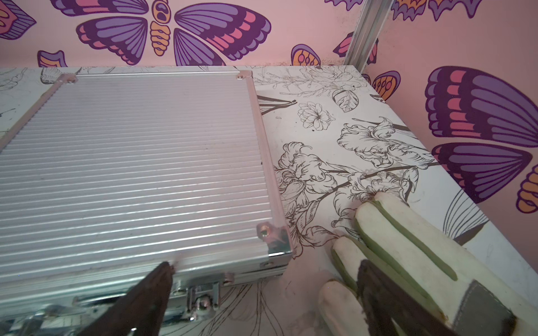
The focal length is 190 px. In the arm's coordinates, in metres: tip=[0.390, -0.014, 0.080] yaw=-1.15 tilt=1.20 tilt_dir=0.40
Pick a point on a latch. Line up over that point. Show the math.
Latch: at (204, 297)
Where the gripper would land: (260, 300)
Offset right in the image ≈ -0.035 m
Offset up in the image ≈ -0.006 m
Image right, in the arm's axes = (cos(yaw), sin(yaw)) = (cos(-1.15), sin(-1.15)) = (0.408, -0.913)
Image up, in the arm's axes = (-sin(yaw), cos(yaw)) = (0.913, 0.408)
Move = offset right × image right + offset up × image up = -0.035 × (0.408, -0.913) + (-0.006) × (0.913, 0.408) = (-0.020, 0.030) m
Target = tip + move = (0.390, -0.014) + (-0.020, 0.030) = (0.370, 0.016) m
Distance to move = √((-0.020)² + 0.030²) = 0.036 m
Lined up before the move (within 0.02 m)? 0.036 ≥ 0.02, so no
